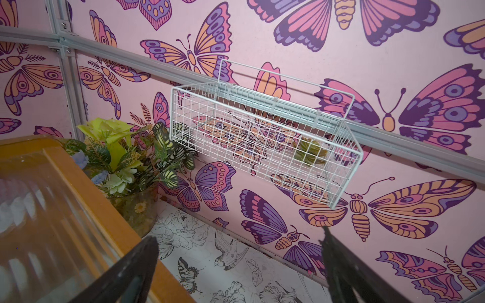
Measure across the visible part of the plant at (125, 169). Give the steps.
True size: about 15.8 cm
Edges: (123, 196), (129, 124)
Apparent size = sqrt((129 - 123)^2 + (196 - 124)^2) = 72 px
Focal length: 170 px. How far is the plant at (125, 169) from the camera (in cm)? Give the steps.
Distance = focal length * true size / apparent size = 170 * 15.8 / 72 = 37.3 cm
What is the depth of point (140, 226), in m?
0.450
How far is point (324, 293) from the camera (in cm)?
45.4
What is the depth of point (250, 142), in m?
0.451
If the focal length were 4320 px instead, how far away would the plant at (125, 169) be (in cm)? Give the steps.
Distance = focal length * true size / apparent size = 4320 * 15.8 / 72 = 948.0 cm
